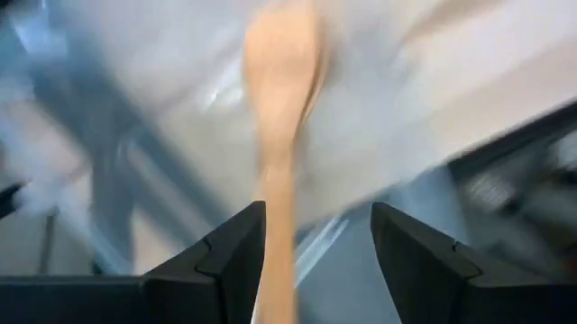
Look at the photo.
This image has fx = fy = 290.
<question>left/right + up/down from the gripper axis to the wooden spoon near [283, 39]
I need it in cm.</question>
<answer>1.6 cm to the left, 7.0 cm up</answer>
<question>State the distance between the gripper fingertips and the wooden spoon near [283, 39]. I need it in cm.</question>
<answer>16.7 cm</answer>
